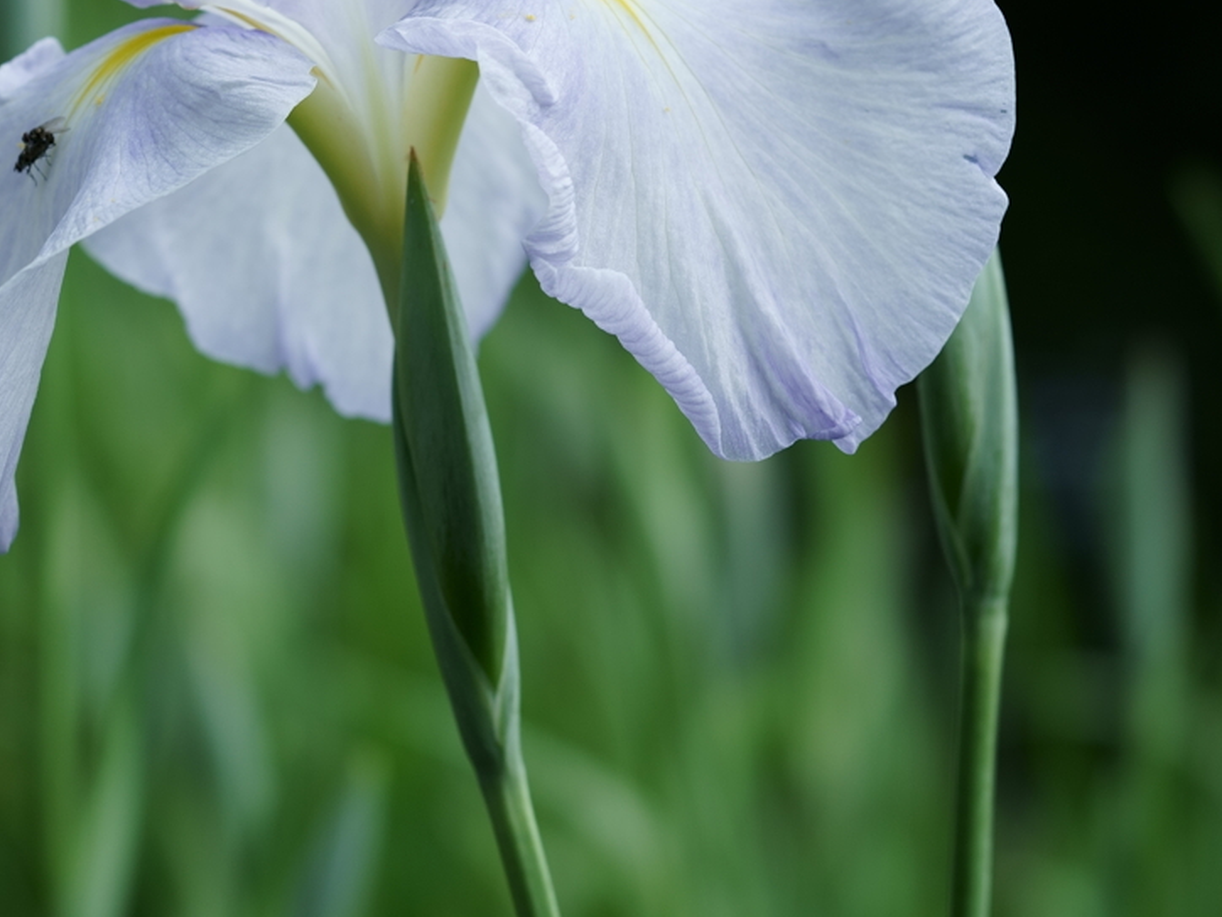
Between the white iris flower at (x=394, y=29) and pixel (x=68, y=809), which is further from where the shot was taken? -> pixel (x=68, y=809)
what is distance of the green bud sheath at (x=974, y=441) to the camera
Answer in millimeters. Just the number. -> 393
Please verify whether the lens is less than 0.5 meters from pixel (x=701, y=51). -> yes
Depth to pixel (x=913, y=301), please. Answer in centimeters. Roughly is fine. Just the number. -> 36
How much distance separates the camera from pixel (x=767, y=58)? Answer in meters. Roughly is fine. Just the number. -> 0.38
